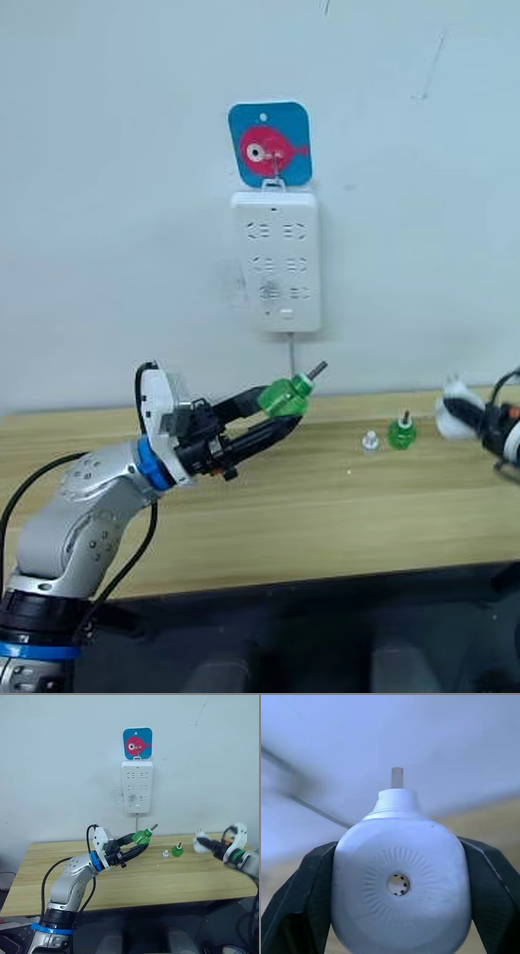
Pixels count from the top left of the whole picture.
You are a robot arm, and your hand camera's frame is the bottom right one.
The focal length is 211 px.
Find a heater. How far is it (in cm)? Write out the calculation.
Pixel: (400, 884)
Edges: (334, 860), (466, 860)
Apparent size = 466 - 334 = 132 px
True size ≈ 5.2 cm
Depth = focal length × true size / apparent size = 211 × 5.2 / 132 = 8.3 cm
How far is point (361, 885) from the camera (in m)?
0.08
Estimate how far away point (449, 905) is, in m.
0.07
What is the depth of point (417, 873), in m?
0.08
